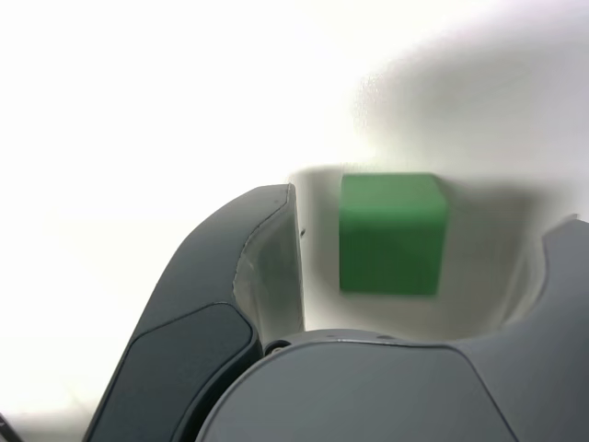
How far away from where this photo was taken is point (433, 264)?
136 mm

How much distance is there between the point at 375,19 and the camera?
140 mm

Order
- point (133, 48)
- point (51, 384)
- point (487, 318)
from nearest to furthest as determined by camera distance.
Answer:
point (133, 48)
point (487, 318)
point (51, 384)

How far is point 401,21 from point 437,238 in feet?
0.28

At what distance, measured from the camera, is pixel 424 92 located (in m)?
0.15

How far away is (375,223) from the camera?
0.440 ft

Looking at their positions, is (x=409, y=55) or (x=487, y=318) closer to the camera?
(x=409, y=55)

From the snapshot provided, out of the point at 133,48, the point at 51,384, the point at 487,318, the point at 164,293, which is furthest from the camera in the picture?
the point at 51,384

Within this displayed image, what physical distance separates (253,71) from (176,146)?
54 millimetres

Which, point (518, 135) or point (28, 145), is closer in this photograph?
point (518, 135)

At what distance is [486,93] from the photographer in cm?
14.4

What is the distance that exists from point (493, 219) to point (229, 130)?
130 mm

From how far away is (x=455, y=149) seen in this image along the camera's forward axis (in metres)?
0.15

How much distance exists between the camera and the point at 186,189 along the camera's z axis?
18.6 cm

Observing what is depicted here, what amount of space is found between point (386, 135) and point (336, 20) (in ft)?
0.17

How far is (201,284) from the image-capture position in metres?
0.08

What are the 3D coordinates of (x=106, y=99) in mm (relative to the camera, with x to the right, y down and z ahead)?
(-90, -59, 173)

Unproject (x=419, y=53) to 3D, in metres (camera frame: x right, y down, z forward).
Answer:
(0.051, -0.067, 0.142)

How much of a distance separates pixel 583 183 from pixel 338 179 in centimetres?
10.4

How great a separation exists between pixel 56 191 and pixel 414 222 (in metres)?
0.19

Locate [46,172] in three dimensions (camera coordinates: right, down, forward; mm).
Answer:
(-136, -27, 197)

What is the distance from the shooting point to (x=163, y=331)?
70 millimetres

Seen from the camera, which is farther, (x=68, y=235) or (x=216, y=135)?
(x=68, y=235)
